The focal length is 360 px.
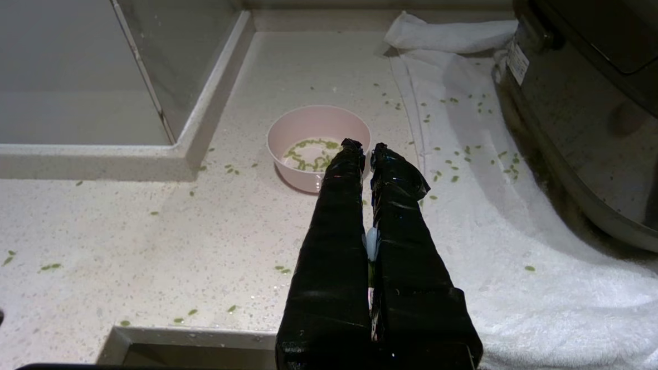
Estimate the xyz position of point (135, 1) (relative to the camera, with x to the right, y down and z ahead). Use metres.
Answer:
(-0.175, -0.167, 0.327)

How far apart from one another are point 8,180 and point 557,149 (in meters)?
0.61

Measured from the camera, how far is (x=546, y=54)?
364mm

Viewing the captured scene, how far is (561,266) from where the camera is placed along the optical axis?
0.35 m

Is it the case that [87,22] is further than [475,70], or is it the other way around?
[475,70]

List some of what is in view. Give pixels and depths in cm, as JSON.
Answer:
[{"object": "white towel", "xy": [529, 249], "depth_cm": 36.4}]

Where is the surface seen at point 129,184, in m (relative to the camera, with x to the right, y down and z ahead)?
(-0.231, 0.000, 0.418)

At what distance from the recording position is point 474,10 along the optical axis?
26.15 inches

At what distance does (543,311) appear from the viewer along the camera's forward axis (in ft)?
1.05

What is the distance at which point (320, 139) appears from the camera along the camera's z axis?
1.545 feet

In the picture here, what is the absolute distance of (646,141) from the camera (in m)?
0.28

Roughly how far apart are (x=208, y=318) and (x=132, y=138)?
0.22m

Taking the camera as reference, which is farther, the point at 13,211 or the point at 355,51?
the point at 355,51

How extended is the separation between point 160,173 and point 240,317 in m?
0.20

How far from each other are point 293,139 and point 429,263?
389 millimetres

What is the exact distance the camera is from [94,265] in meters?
0.35

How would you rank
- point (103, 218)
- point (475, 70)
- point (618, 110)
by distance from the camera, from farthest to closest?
1. point (475, 70)
2. point (103, 218)
3. point (618, 110)

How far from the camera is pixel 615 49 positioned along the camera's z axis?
11.50 inches
